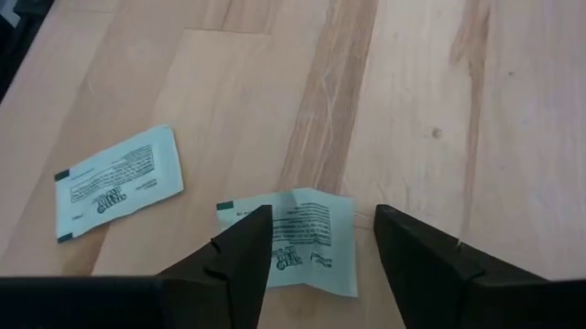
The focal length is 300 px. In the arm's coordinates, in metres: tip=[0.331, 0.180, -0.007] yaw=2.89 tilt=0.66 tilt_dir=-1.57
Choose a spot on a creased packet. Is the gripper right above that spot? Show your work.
Creased packet: at (307, 235)
Where the gripper would land: (324, 217)
Gap right in the picture ≈ -0.007 m
Gap up in the picture ≈ -0.007 m
Picture right, in the arm's axes = (cos(yaw), sin(yaw)) = (cos(2.89), sin(2.89)) = (-0.969, 0.249)
Picture up, in the arm's axes = (-sin(yaw), cos(yaw)) = (-0.249, -0.969)
Move = gap right * picture right + gap up * picture up = -0.007 * (-0.969, 0.249) + (-0.007) * (-0.249, -0.969) = (0.009, 0.005) m
Goal = tip + move = (0.331, 0.180) + (0.009, 0.005) = (0.340, 0.185) m
Length of the move = sqrt(0.009^2 + 0.005^2) = 0.010 m
Lined up (within 0.02 m)? 0.010 < 0.02, so yes
